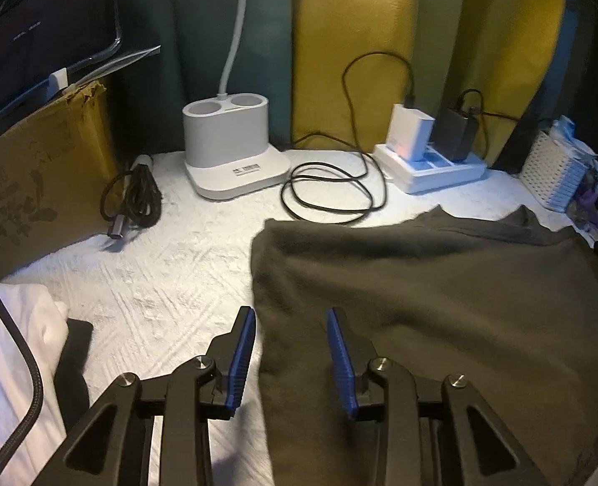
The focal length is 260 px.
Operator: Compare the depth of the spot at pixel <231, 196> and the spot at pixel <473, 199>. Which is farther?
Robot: the spot at pixel <473, 199>
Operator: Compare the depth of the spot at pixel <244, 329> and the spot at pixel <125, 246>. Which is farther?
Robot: the spot at pixel <125, 246>
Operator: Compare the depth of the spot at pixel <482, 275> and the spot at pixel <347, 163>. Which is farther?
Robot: the spot at pixel <347, 163>
